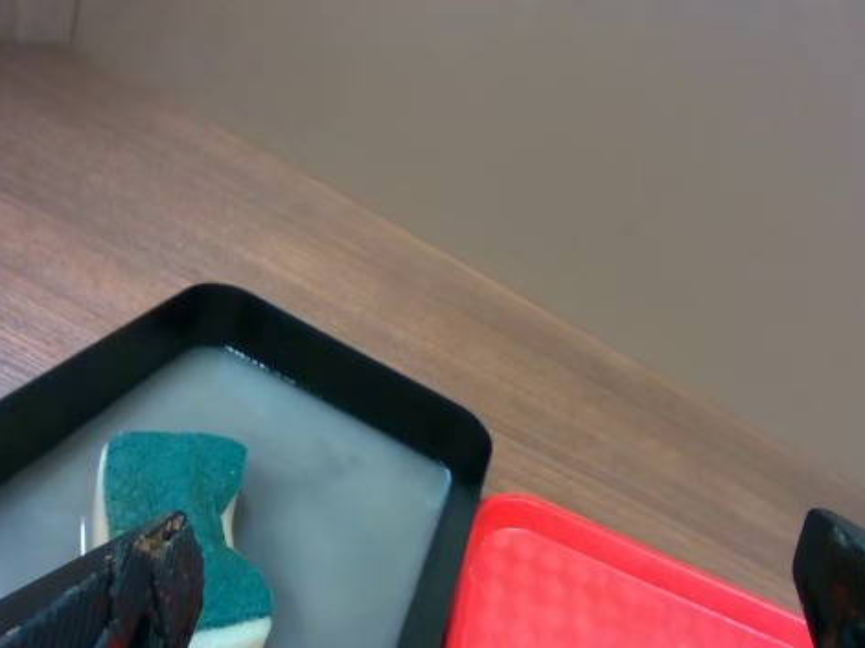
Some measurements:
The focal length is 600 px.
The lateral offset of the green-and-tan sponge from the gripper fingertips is 5.1 inches to the left.
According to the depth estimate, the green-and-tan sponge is 9.1 inches from the camera.
